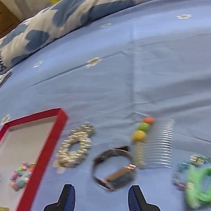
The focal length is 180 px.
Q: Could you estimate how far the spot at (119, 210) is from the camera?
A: around 179 millimetres
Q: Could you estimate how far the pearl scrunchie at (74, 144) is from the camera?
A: around 297 millimetres
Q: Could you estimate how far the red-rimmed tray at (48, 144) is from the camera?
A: around 296 millimetres
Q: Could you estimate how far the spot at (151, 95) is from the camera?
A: around 303 millimetres
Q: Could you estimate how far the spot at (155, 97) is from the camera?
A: around 294 millimetres
